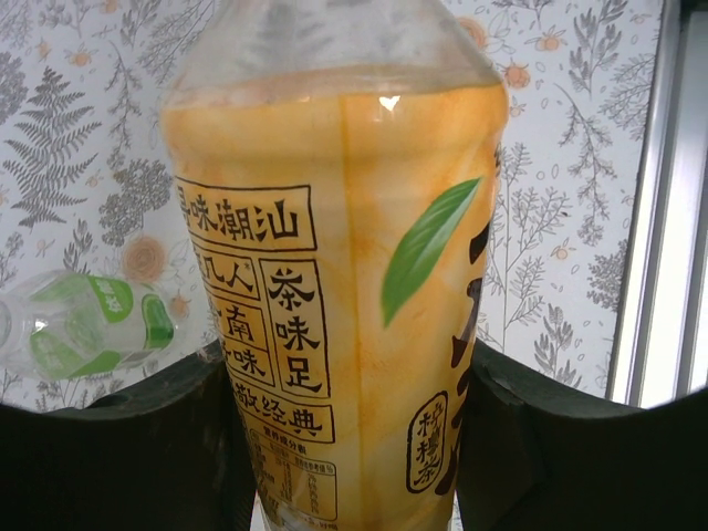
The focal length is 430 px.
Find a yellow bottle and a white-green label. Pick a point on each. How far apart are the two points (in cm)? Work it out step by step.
Yellow bottle: pixel (333, 278), depth ≈ 6.2 cm
White-green label: pixel (90, 325), depth ≈ 25.9 cm
Gap across the image ≈ 15.8 cm
Depth gap = 25.9 − 6.2 = 19.7 cm
Distance = √(gap across the image² + depth gap²) = √(15.8² + 19.7²) = 25.3 cm
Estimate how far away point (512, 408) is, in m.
0.07
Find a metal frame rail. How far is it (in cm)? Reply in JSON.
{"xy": [664, 221], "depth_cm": 31.6}
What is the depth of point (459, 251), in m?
0.07
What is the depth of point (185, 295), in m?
0.36
